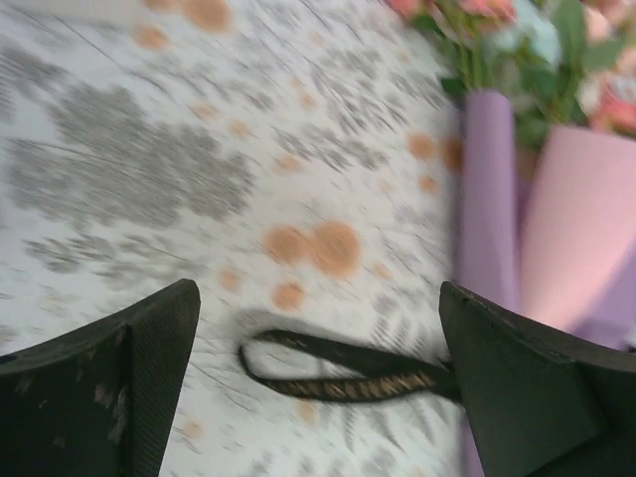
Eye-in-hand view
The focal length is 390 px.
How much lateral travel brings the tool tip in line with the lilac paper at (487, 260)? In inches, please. 5 inches to the right
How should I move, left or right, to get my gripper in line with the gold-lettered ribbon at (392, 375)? Right
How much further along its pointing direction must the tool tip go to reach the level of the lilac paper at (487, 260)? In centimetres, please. 11 centimetres
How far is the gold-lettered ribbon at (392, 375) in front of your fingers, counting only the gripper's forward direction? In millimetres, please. 30 millimetres
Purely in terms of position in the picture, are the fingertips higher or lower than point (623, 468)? Higher
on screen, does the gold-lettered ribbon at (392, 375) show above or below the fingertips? Below
